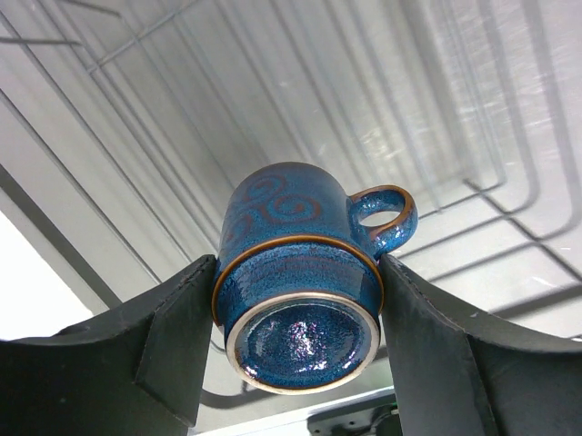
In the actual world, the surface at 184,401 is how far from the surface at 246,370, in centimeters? 2 centimeters
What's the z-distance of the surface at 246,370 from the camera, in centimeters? 12 centimeters
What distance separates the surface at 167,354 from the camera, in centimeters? 9 centimeters
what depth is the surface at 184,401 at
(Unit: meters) 0.10 meters
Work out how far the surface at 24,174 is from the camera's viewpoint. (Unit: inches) 11 inches
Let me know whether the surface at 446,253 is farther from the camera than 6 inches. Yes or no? yes
